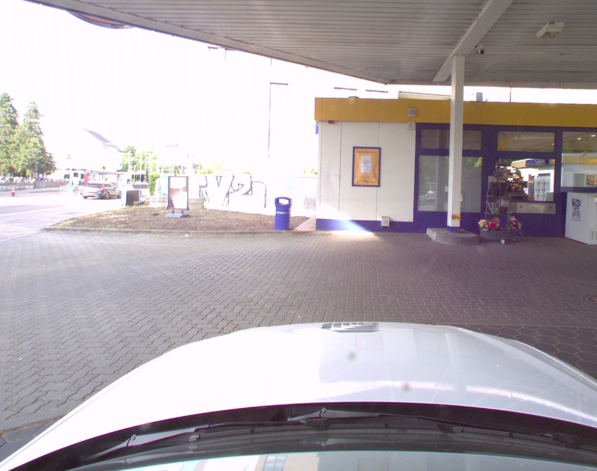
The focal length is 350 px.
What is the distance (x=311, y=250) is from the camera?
7.45 meters

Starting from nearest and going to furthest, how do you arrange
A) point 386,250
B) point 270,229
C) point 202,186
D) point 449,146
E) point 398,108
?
point 386,250
point 449,146
point 398,108
point 270,229
point 202,186

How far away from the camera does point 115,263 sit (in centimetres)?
738

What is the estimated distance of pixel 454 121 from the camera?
7646 millimetres

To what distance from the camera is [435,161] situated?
28.8ft

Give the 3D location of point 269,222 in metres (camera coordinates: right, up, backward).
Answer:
(-0.89, 0.46, -12.11)

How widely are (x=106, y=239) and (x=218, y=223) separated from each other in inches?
117

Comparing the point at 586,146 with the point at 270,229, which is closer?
the point at 270,229

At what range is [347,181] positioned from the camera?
9162 millimetres

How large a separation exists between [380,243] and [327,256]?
5.17 ft

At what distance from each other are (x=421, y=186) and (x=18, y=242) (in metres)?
10.9

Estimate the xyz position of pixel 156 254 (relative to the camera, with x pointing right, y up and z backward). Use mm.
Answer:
(-2994, -345, -8133)

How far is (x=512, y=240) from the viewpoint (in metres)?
7.93

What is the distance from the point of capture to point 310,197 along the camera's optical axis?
1425cm

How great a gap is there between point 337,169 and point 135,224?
6.77 metres

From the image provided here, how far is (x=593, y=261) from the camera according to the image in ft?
19.9

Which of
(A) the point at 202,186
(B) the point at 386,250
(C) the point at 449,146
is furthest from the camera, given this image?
(A) the point at 202,186

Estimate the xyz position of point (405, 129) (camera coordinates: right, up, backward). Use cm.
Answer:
(288, 277, -876)

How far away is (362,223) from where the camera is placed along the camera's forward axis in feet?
30.5

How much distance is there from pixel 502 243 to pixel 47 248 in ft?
35.3

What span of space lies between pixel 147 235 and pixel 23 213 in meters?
13.1

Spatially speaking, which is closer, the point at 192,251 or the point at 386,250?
the point at 386,250

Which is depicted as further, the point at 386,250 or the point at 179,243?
the point at 179,243
